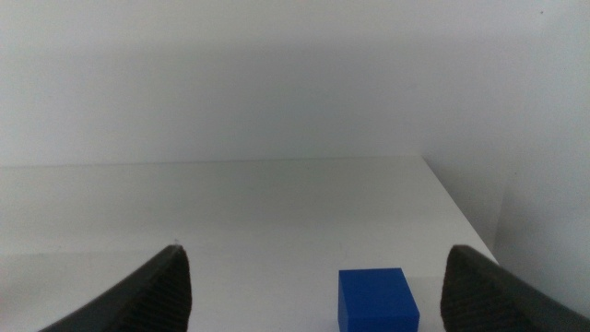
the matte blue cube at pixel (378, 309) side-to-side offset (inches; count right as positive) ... 2.1
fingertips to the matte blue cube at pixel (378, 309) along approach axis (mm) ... 147
